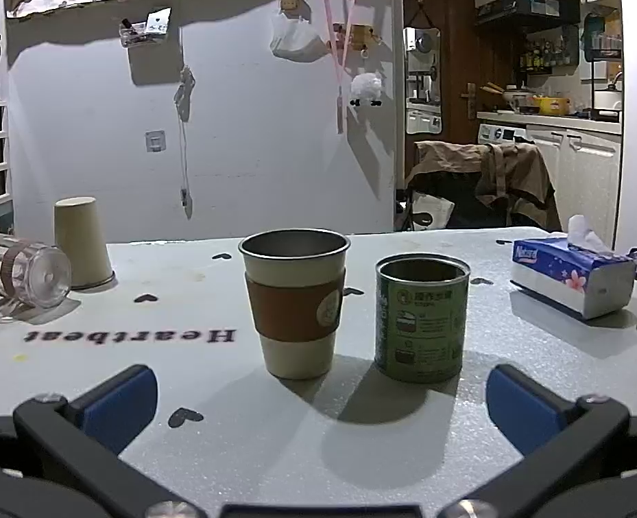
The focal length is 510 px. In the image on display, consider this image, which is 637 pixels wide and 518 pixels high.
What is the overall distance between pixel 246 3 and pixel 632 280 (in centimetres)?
115.0

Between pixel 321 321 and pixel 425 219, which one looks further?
pixel 425 219

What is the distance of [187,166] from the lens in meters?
1.330

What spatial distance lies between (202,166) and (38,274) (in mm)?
880

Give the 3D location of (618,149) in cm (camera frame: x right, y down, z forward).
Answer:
(123.5, -44.2, 181.2)

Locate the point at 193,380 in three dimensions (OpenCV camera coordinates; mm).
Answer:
(-98, 95, 384)

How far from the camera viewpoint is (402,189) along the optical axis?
1.417 metres

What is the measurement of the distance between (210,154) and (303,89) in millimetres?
300

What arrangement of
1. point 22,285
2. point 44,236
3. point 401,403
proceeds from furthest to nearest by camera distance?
1. point 44,236
2. point 22,285
3. point 401,403

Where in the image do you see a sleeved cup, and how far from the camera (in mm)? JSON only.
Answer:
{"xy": [296, 308], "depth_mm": 362}

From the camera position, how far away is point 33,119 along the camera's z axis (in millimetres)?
1249

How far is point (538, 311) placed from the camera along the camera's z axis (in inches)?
19.12

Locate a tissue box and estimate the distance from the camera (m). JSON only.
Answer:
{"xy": [572, 274], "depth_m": 0.454}

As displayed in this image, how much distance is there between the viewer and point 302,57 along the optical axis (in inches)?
49.97

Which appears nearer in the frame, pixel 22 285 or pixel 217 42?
pixel 22 285

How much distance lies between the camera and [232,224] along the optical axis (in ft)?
4.531

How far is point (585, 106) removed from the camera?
2.618 m

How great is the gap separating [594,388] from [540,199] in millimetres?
1140

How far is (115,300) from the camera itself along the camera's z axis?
0.544 meters

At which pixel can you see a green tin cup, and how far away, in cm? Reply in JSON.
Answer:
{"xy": [422, 315], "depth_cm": 35.9}
